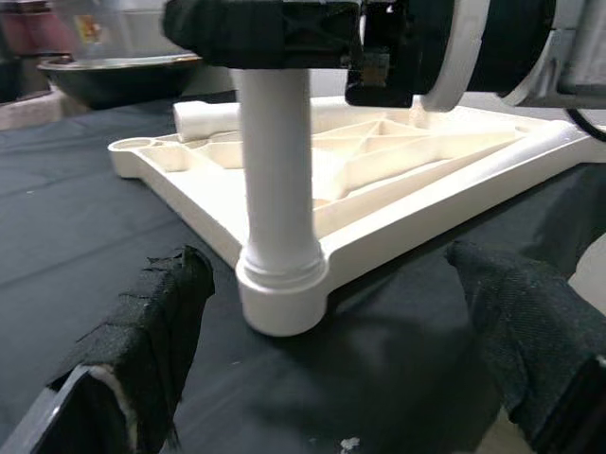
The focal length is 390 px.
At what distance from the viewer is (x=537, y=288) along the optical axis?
0.073 m

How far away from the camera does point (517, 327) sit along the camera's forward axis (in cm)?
7.5

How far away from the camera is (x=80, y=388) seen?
0.186 ft

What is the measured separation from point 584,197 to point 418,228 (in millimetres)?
223

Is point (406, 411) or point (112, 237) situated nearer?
point (406, 411)

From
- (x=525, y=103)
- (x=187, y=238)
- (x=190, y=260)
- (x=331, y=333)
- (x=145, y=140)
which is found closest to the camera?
(x=190, y=260)

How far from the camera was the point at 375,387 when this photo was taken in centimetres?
18.1

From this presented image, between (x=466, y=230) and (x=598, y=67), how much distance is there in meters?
0.143

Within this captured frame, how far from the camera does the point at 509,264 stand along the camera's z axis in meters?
0.083

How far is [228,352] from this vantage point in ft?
0.668

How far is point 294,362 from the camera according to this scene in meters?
0.195

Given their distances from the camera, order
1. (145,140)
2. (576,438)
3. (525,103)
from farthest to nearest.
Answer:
(145,140) → (525,103) → (576,438)

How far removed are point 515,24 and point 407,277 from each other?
15.6cm

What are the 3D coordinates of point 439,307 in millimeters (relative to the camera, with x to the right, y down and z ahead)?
(81, 48, 224)

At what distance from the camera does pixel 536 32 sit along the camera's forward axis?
13.7 centimetres

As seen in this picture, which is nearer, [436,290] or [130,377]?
[130,377]

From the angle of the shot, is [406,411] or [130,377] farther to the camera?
[406,411]

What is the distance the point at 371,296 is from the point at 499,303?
15.4 cm

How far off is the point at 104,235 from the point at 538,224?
0.346 metres

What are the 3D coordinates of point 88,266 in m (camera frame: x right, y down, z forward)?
(-0.161, 0.029, 0.285)

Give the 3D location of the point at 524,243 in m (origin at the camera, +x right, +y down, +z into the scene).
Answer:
(0.149, 0.011, 0.253)

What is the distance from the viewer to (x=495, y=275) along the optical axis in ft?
0.276

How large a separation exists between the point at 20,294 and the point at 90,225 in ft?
0.291
